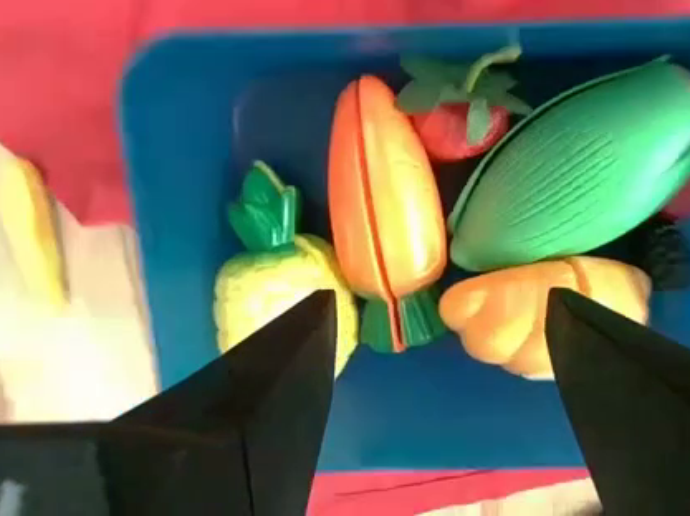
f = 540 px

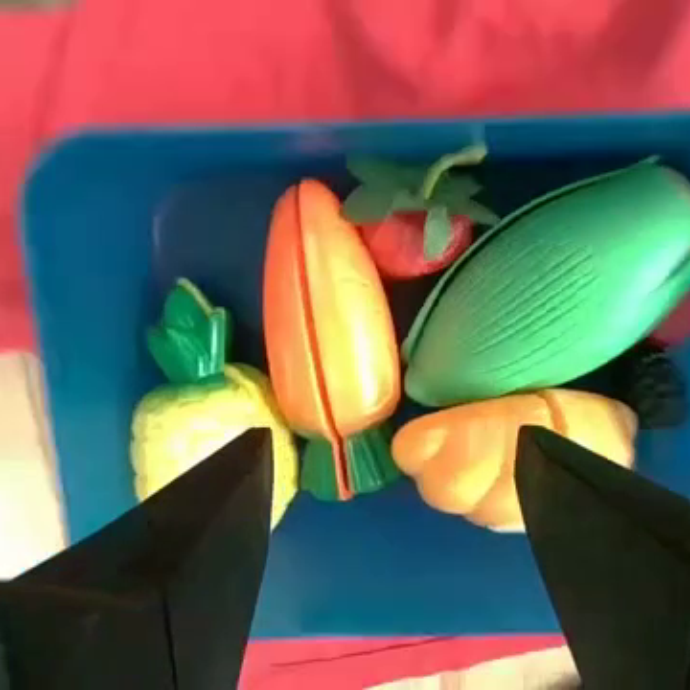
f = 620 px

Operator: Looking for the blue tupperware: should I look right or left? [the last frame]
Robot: left
